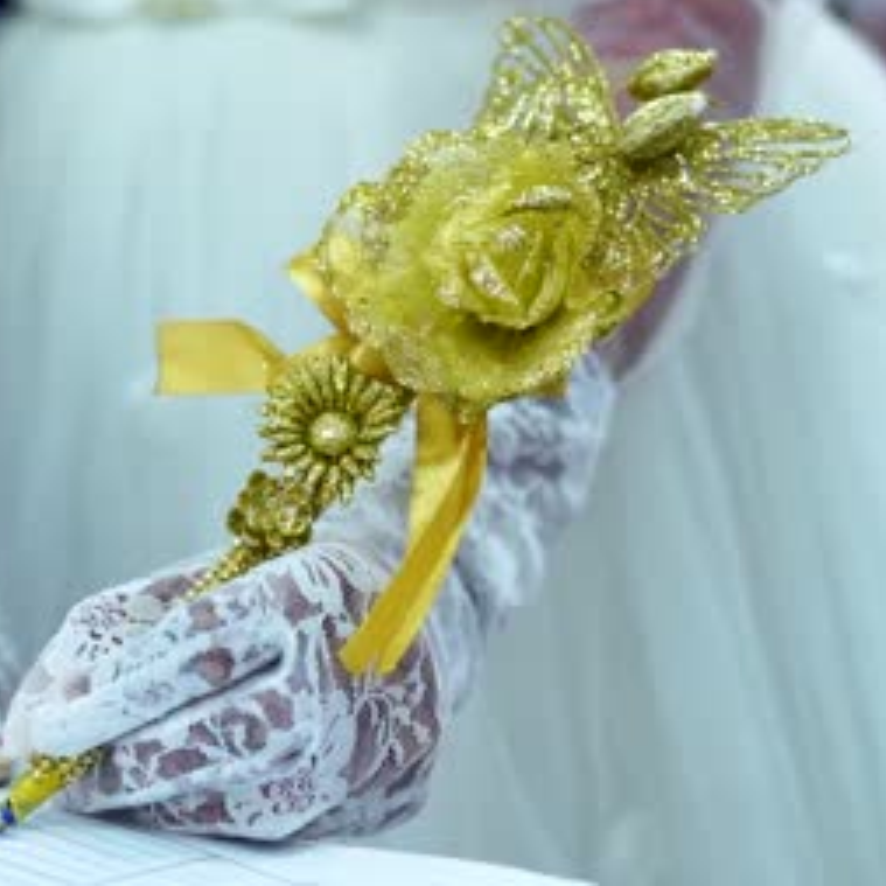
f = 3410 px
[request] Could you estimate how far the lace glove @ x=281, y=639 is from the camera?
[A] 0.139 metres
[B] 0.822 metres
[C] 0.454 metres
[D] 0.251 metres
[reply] B
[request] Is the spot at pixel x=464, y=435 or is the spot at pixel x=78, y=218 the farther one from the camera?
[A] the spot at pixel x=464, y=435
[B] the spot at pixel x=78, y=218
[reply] B
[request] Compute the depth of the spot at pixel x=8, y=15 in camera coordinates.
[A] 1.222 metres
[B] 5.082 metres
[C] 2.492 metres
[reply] A
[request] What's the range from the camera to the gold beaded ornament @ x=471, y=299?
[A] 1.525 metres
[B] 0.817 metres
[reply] B
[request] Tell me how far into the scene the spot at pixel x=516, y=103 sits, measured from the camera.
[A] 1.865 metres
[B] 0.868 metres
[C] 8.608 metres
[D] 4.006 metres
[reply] B
